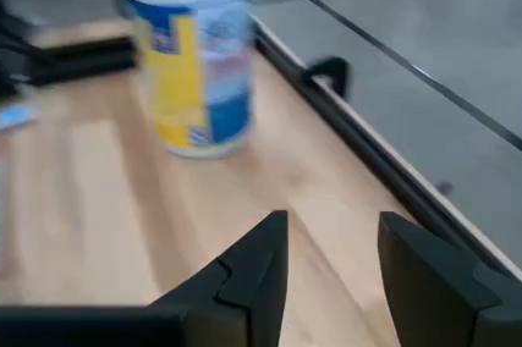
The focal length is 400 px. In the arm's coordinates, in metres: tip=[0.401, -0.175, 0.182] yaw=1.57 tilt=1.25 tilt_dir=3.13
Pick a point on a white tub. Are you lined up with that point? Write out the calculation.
White tub: at (193, 43)
Going straight down, the gripper lands: below the image
Offset right in the image ~ -0.094 m
Offset up in the image ~ 0.240 m
Image right, in the arm's axes = (cos(yaw), sin(yaw)) = (cos(1.57), sin(1.57)) = (0.001, 1.000)
Image up, in the arm's axes = (-sin(yaw), cos(yaw)) = (-1.000, 0.001)
Move = offset right * image right + offset up * image up = -0.094 * (0.001, 1.000) + 0.240 * (-1.000, 0.001) = (-0.240, -0.094) m
New position = tip + move = (0.401, -0.175) + (-0.240, -0.094) = (0.161, -0.269) m
Distance to move = sqrt((-0.240)**2 + (-0.094)**2) = 0.258 m
Lined up (within 0.02 m)? 0.258 >= 0.02, so no
